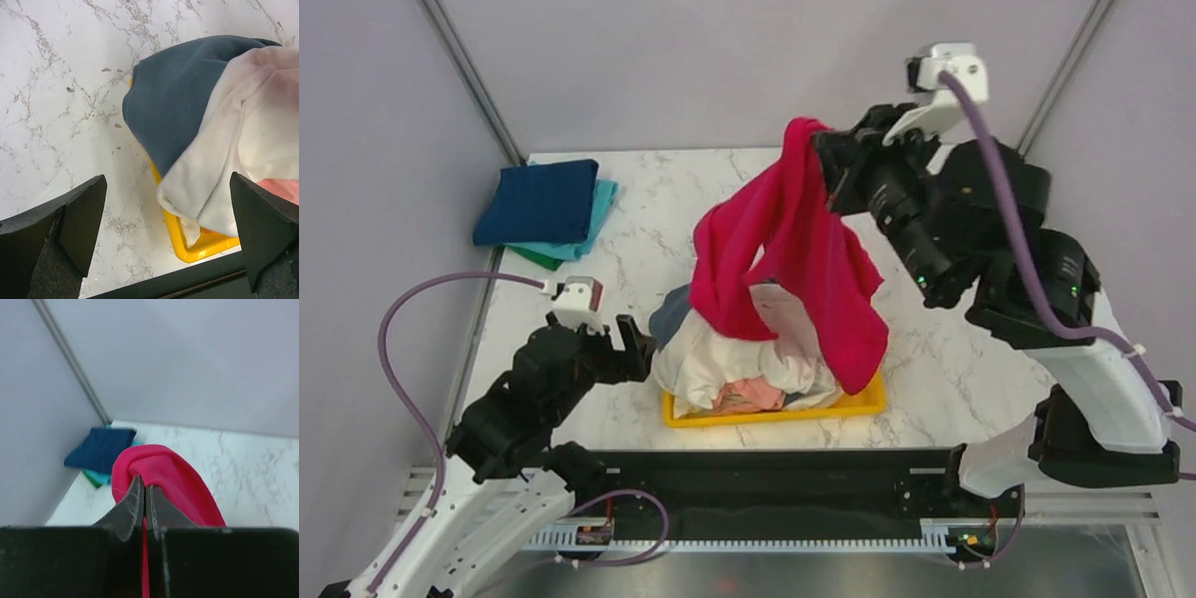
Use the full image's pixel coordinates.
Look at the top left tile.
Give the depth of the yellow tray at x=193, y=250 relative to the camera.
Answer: 28.2cm
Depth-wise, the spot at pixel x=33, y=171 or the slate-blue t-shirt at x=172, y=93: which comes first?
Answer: The slate-blue t-shirt at x=172, y=93
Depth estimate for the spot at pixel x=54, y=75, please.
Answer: 36.7cm
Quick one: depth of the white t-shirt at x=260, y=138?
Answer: 25.5cm
